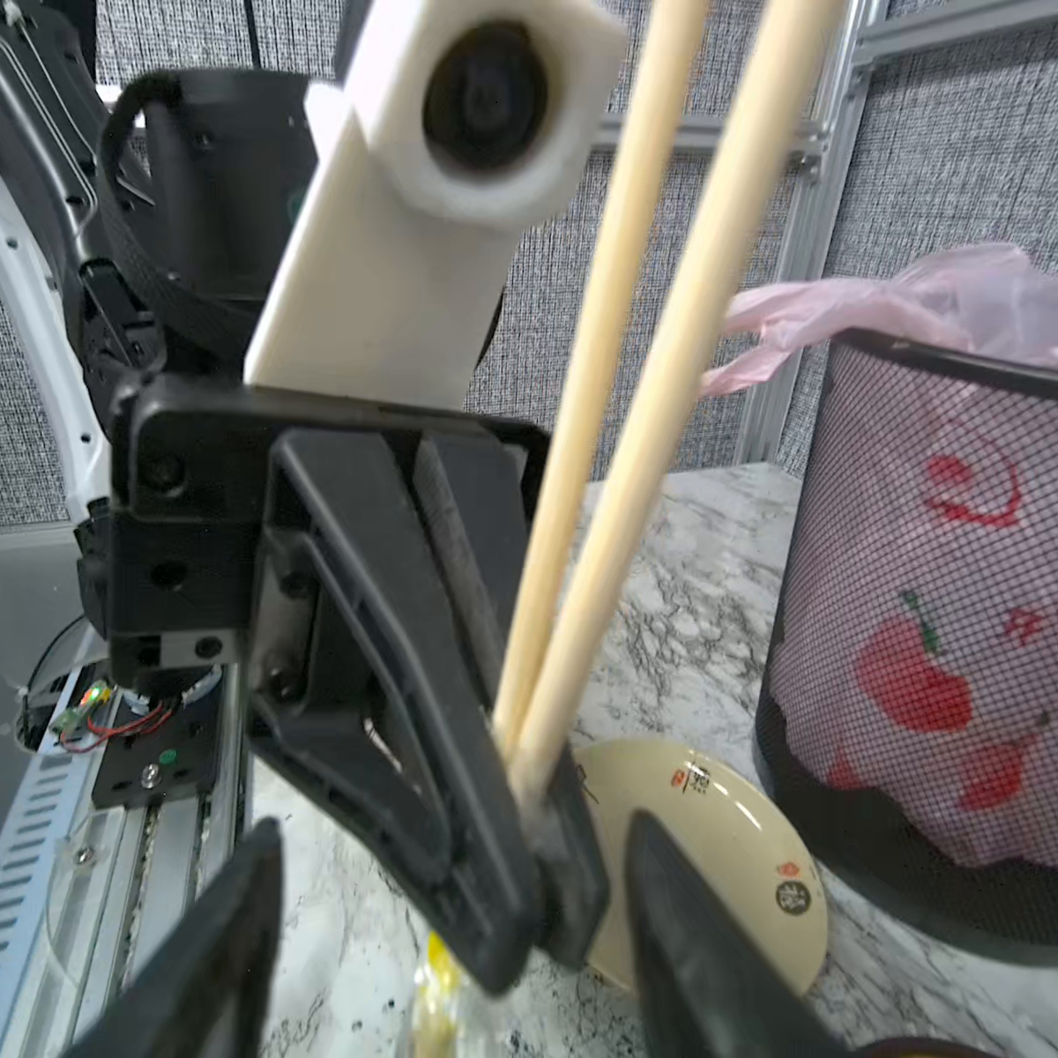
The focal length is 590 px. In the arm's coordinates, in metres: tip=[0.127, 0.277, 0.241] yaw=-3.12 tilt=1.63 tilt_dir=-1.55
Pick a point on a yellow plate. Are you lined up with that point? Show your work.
Yellow plate: pixel (726, 824)
Where the gripper would land if lowered vertically: (459, 851)
Offset right in the picture: about 0.162 m
Offset up in the picture: about 0.192 m
Picture right, in the arm's axes = (cos(yaw), sin(yaw)) = (cos(-3.12), sin(-3.12)) = (-1.000, -0.022)
Picture up, in the arm's axes = (-sin(yaw), cos(yaw)) = (0.022, -1.000)
Move = offset right * picture right + offset up * picture up = 0.162 * (-1.000, -0.022) + 0.192 * (0.022, -1.000) = (-0.158, -0.196) m
New position = tip + move = (0.127, 0.277) + (-0.158, -0.196) = (-0.031, 0.081) m
Distance to move = sqrt((-0.158)^2 + (-0.196)^2) = 0.252 m
Lined up (within 0.02 m)? 0.252 >= 0.02, so no
